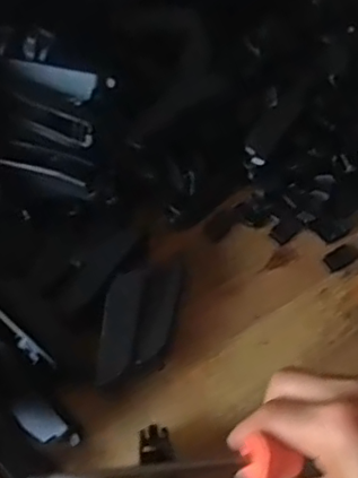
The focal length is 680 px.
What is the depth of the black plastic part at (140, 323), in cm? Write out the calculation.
Edges: (138, 267), (111, 387)
Real size ≈ 6.9 cm
Size in the image = sqrt((138 - 111)^2 + (387 - 267)^2) = 123 px
Distance = focal length * real size / size in the image = 680 * 6.9 / 123 = 38.1 cm
